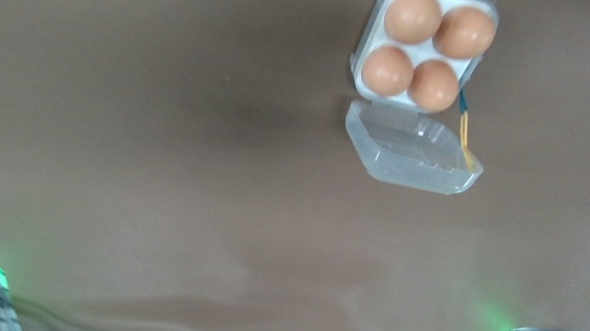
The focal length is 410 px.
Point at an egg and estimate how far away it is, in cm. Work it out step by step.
Pixel: (413, 20)
Edges: (384, 17), (441, 17)
Apparent size = 441 - 384 = 57 px
Real size ≈ 4.3 cm
Distance from the camera = focal length * real size / apparent size = 410 * 4.3 / 57 = 30.9 cm
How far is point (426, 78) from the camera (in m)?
0.348
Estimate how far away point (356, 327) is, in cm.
69.8
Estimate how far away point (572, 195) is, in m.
0.513
